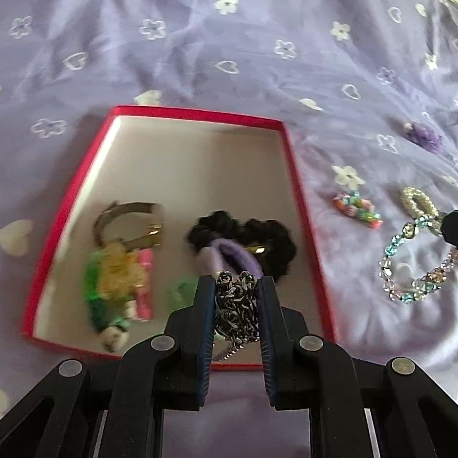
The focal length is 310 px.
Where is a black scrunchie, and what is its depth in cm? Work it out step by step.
Pixel: (269, 233)
Endpoints: (197, 221), (294, 257)
Size in pixels = √((294 - 197)² + (257 - 221)²) = 103 px
Physical size ≈ 8.5 cm
Distance = focal length · physical size / size in pixels = 310 · 8.5 / 103 = 25.6 cm
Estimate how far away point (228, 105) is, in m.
0.408
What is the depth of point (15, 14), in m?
0.338
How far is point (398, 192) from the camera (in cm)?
37.1
